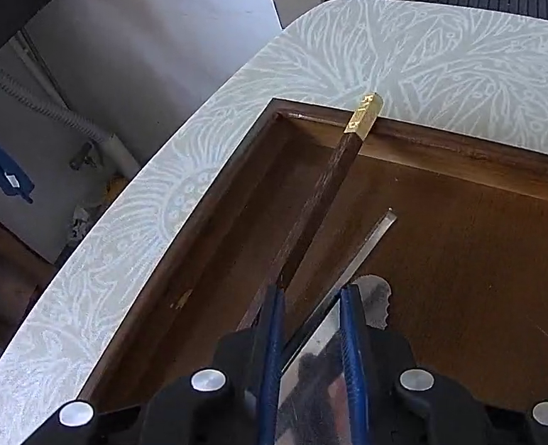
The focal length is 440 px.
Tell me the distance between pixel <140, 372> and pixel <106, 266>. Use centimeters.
7.4 cm.
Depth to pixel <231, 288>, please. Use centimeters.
17.4 cm.
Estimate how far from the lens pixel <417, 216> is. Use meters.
0.167 m.
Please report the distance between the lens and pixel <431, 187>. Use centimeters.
17.1 cm.
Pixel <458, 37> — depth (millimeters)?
233 mm.
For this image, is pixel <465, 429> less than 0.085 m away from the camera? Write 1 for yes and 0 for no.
1
